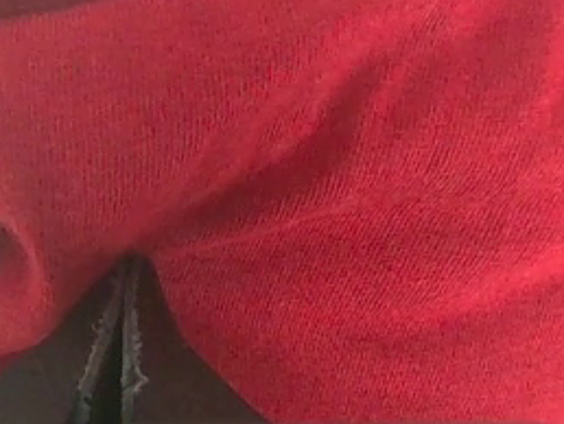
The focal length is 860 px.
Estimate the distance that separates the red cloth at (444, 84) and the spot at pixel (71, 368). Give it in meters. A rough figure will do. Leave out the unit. 0.07
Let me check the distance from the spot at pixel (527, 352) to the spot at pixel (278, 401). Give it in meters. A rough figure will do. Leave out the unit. 0.05
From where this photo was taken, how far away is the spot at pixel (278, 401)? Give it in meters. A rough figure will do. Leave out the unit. 0.16
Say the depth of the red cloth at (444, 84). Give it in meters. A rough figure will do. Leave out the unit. 0.13
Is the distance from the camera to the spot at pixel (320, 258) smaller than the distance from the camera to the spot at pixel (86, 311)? no
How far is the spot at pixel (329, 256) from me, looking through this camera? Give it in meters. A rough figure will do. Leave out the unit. 0.14
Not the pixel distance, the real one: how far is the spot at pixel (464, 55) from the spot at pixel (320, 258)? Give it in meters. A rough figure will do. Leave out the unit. 0.04
